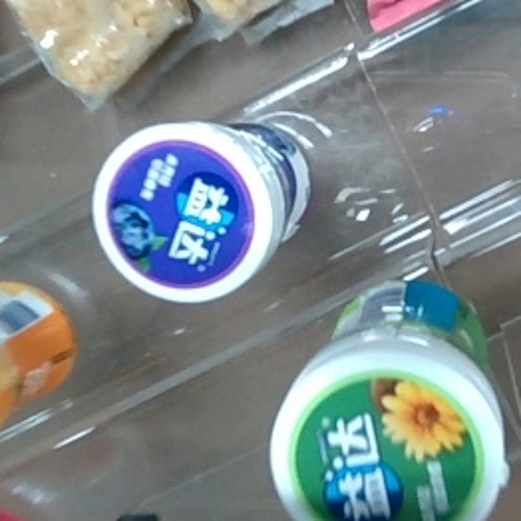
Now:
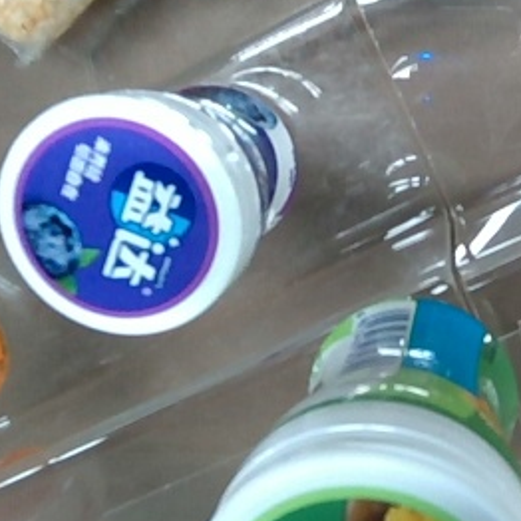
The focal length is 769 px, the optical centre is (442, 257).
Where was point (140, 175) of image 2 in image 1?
[198, 181]
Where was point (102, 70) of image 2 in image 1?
[150, 116]
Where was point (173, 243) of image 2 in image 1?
[222, 231]
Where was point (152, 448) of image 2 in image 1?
[185, 441]
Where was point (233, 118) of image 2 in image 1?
[264, 145]
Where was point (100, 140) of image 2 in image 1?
[170, 155]
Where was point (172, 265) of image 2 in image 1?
[220, 248]
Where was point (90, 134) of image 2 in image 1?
[163, 151]
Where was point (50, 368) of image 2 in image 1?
[99, 372]
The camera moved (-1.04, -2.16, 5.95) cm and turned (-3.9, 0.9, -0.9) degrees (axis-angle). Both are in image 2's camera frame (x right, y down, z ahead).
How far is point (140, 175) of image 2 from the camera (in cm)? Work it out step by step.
Same point in image 1: (198, 181)
Lens distortion: small
Without the rotation = (198, 181) rotated by (3.9, -0.9, 0.9) degrees = (184, 123)
Disparity in y = 123 - 175 = -52 px
Pixels from centre = 123 - 257 = -134 px
Depth = (focal length * move down - pixels from centre * move ahead) / disparity = (769 * (-2.16) - (-134) * 5.95) / (-52) = (-1661.04 - (-797.3)) / (-52) = -863.74 / (-52) = 16.6 cm
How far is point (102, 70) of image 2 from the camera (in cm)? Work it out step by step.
Same point in image 1: (150, 116)
Lens distortion: small
Without the rotation = (150, 116) rotated by (3.9, -0.9, 0.9) degrees = (134, 55)
Disparity in x = 134 - 102 = 32 px
Pixels from centre = 134 - 442 = -308 px
Depth = (focal length * move right - pixels from centre * move ahead) / disparity = (769 * (-1.04) - (-308) * 5.95) / 32 = (-799.76 - (-1832.6)) / 32 = 1032.84 / 32 = 32.3 cm
